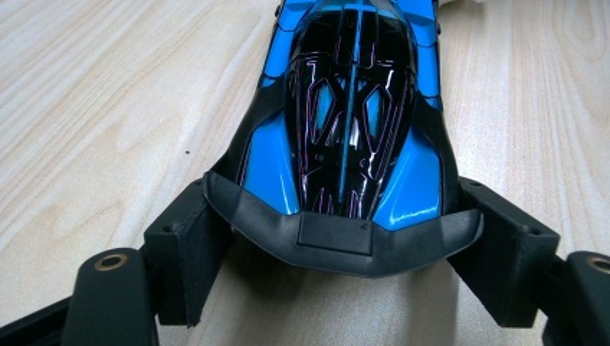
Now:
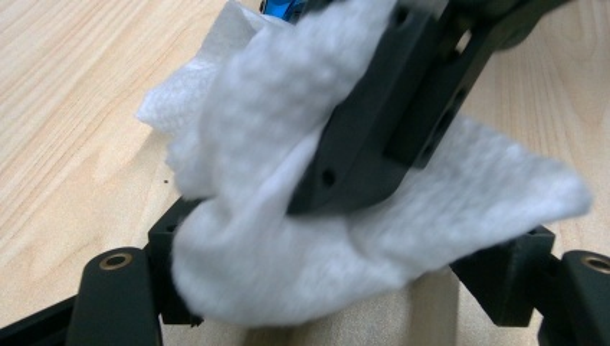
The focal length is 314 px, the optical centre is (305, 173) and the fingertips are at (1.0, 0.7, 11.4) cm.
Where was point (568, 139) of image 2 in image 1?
[579, 131]
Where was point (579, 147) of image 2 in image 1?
[588, 140]
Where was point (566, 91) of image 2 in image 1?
[576, 87]
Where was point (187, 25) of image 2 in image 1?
[211, 6]
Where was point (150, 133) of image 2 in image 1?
[172, 106]
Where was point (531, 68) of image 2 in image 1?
[544, 64]
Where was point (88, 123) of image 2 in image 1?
[111, 94]
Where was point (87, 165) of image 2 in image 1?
[110, 133]
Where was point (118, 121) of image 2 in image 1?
[141, 94]
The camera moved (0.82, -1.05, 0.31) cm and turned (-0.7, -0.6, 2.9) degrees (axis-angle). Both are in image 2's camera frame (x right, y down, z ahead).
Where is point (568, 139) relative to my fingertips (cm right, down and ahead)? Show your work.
Match in image 1: (579, 131)
Lens distortion: small
With the camera's turn undone = (579, 131) rotated by (0.7, 0.6, -2.9) degrees = (583, 113)
Disparity in y = 113 - 139 = -26 px
Pixels from centre = 113 - 173 = -60 px
Depth = (focal length * move down - pixels from centre * move ahead) / disparity = (314 * (-1.05) - (-60) * 0.31) / (-26) = (-329.7 - (-18.6)) / (-26) = -311.1 / (-26) = 12.0 cm
Right of the camera = (x - centre x) * depth / focal length = (568 - 305) * 12.0 / 314 = 10.1 cm
Down from the camera = (y - centre y) * depth / focal length = (139 - 173) * 12.0 / 314 = -1.3 cm
From the fingertips = (right, down, depth) - fingertips = (10.1, -1.3, 12.0) - (1.0, 0.7, 11.4) = (9.1, -2.0, 0.6) cm
Would closing now pinch that exact spot? no
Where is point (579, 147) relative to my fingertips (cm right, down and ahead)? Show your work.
Match in image 1: (588, 140)
Lens distortion: small
With the camera's turn undone = (588, 140) rotated by (0.7, 0.6, -2.9) degrees = (592, 121)
Disparity in y = 121 - 147 = -26 px
Pixels from centre = 121 - 173 = -52 px
Depth = (focal length * move down - pixels from centre * move ahead) / disparity = (314 * (-1.05) - (-52) * 0.31) / (-26) = (-329.7 - (-16.12)) / (-26) = -313.58 / (-26) = 12.1 cm
Right of the camera = (x - centre x) * depth / focal length = (579 - 305) * 12.1 / 314 = 10.6 cm
Down from the camera = (y - centre y) * depth / focal length = (147 - 173) * 12.1 / 314 = -1.0 cm
From the fingertips = (right, down, depth) - fingertips = (10.6, -1.0, 12.1) - (1.0, 0.7, 11.4) = (9.6, -1.7, 0.7) cm
Would closing now pinch that exact spot? no
